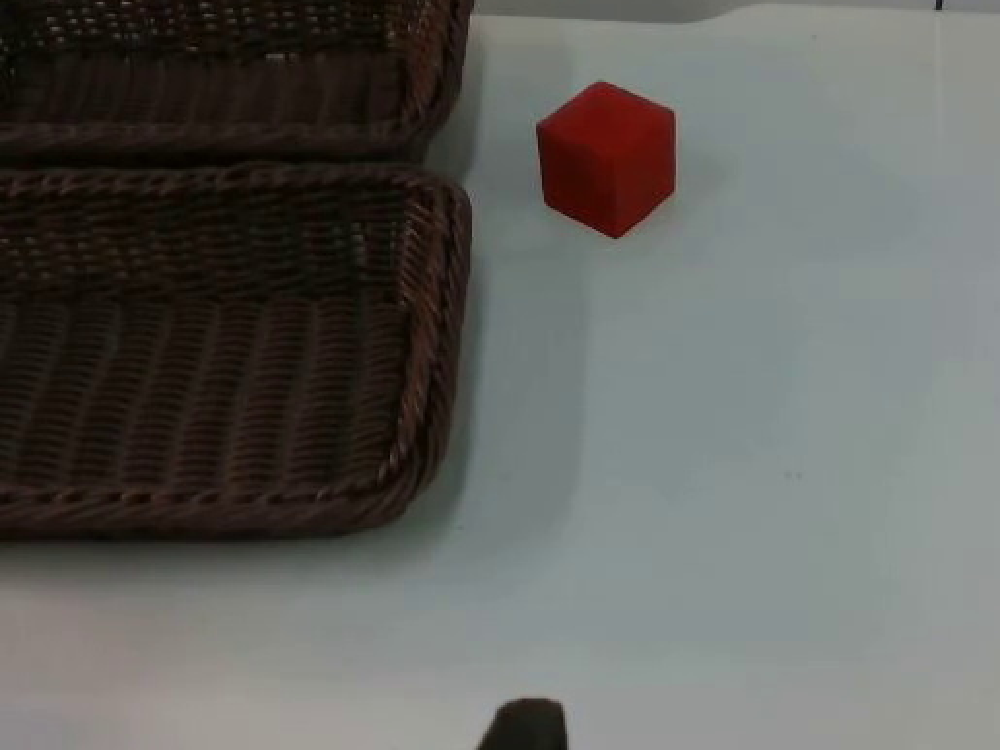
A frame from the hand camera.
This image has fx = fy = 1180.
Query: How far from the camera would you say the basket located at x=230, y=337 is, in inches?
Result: About 21.1 inches
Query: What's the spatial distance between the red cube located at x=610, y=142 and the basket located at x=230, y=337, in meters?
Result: About 0.198 meters
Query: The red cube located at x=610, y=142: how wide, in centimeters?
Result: About 7.7 centimeters
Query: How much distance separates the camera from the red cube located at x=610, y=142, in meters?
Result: About 0.563 meters
